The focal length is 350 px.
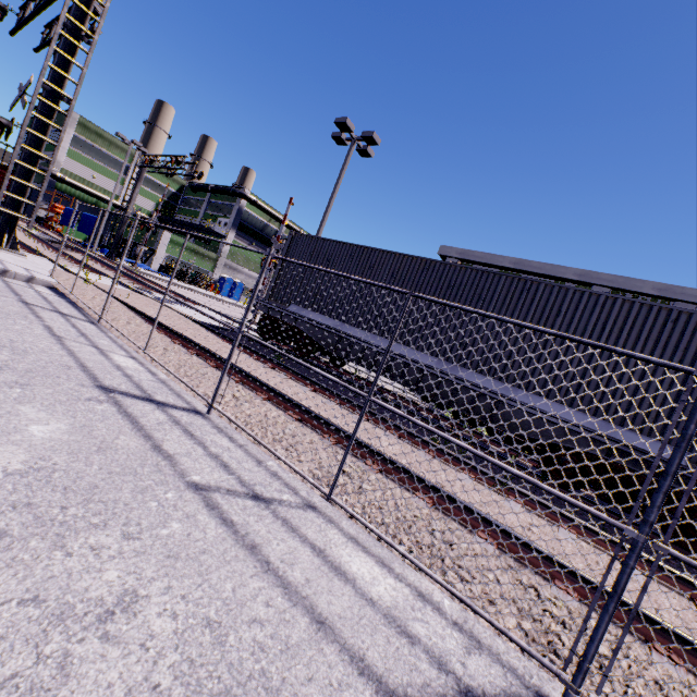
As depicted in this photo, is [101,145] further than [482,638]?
Yes

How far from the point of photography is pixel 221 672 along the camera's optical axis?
5.19ft

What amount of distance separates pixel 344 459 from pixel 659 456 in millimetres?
2264

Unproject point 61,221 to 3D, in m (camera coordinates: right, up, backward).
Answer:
(-30.85, 13.64, -37.47)

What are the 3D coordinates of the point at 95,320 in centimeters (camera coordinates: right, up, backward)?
(-513, 56, -707)

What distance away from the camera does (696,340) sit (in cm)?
611

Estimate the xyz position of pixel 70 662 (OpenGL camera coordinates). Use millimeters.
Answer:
(-1128, -1274, -1413)

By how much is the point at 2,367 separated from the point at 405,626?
14.7 ft

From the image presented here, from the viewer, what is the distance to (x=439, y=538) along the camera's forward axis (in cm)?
333

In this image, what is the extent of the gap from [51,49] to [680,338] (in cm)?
1671

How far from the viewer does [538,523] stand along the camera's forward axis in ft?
15.7

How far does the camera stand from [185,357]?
20.6 ft

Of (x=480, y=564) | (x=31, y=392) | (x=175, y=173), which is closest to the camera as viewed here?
(x=480, y=564)

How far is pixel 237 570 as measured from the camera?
7.20ft

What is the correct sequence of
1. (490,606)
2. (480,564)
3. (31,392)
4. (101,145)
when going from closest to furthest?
(490,606) → (480,564) → (31,392) → (101,145)

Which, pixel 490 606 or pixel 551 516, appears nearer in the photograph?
pixel 490 606

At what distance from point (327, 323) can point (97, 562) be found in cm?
881

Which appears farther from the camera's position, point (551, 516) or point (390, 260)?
point (390, 260)

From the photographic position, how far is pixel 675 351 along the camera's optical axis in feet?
20.4

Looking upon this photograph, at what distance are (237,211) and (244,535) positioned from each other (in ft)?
172

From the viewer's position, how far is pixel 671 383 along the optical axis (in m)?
6.17

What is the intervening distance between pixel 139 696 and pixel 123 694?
0.06 meters

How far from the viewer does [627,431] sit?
6.32m
